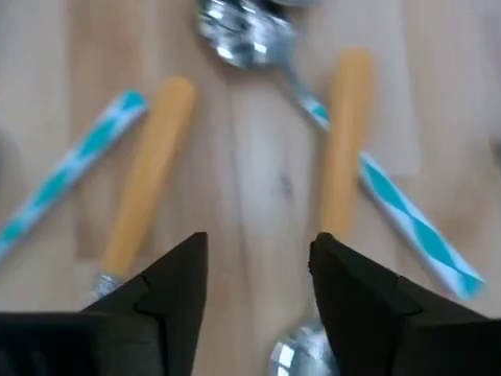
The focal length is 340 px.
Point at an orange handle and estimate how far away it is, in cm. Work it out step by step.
Position in the image: (171, 114)
Endpoints: (115, 275), (184, 78)
Span in pixels = √((184 - 115)² + (275 - 78)²) = 209 px
True span ≈ 9.7 cm
Distance from the camera = focal length × true span / span in pixels = 340 × 9.7 / 209 = 15.8 cm
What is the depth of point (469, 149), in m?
0.180
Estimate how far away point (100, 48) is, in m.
0.165
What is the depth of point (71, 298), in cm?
15.4
